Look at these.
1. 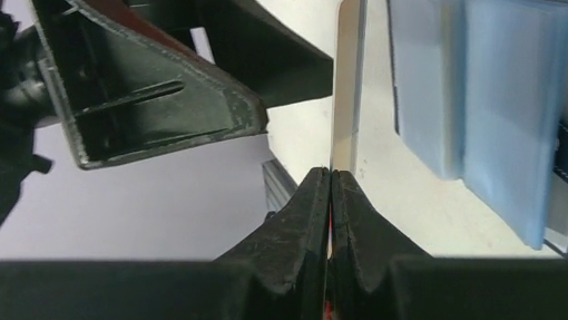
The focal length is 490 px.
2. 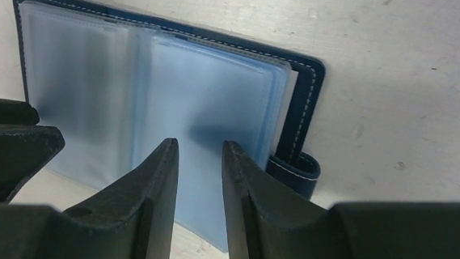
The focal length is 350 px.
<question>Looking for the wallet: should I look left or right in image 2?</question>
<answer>Left.</answer>
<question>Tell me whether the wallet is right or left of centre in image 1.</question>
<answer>Right.</answer>
